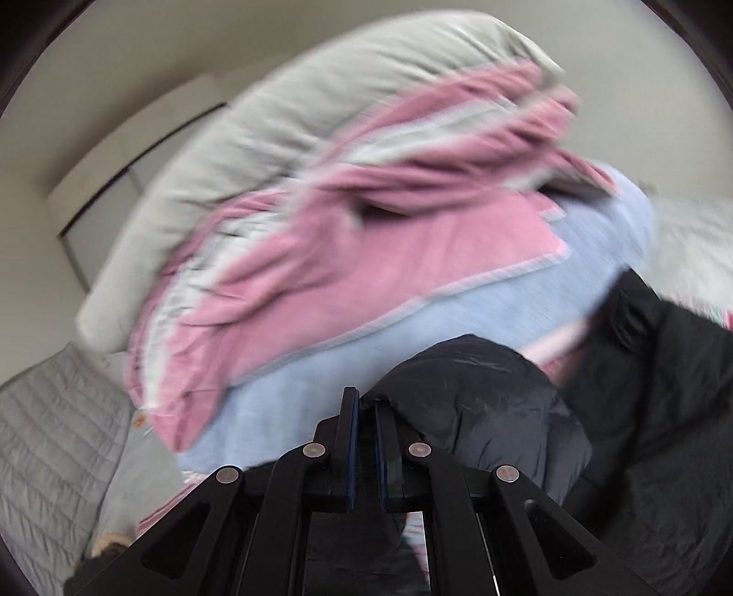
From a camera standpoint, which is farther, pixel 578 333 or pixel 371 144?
pixel 578 333

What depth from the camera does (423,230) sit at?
0.953ft

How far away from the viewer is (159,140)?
4.736 feet

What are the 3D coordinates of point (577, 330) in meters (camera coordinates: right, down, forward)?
(0.281, 0.018, 0.303)

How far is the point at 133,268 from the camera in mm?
292

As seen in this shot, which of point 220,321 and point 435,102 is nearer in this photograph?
point 435,102

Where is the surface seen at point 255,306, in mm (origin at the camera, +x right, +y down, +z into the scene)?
(-123, -12, 302)

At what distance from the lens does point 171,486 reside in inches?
20.37

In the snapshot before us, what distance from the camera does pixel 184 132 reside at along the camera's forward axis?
151.2 cm

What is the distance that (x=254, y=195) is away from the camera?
29.0 cm

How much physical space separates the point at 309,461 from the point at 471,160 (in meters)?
0.270

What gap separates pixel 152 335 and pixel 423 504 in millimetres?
454

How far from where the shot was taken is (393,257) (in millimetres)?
299

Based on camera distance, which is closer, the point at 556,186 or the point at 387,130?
the point at 387,130

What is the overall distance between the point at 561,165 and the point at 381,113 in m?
0.227

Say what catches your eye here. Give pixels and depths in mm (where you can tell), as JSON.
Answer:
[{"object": "jacket", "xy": [481, 390]}, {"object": "grey duvet", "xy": [275, 114], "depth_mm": 226}]

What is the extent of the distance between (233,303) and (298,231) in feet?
0.363

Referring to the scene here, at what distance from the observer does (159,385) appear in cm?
34.8
